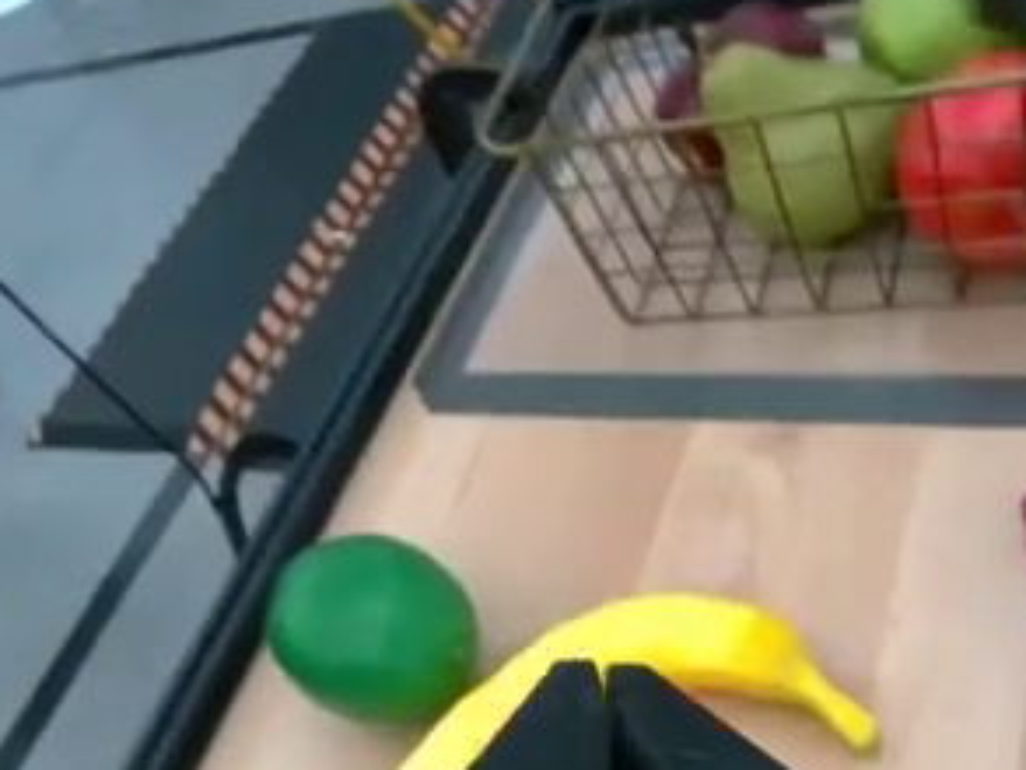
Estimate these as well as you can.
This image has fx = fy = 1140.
Consider two statements: the lime near (369, 621) is to the right of the banana near (719, 645), and the lime near (369, 621) is to the left of the banana near (719, 645). Which statement fails, the second claim or the first claim?

The first claim

In a horizontally flipped copy of this photo, is the banana near (719, 645) to the left or right of the lime near (369, 621)?

Left

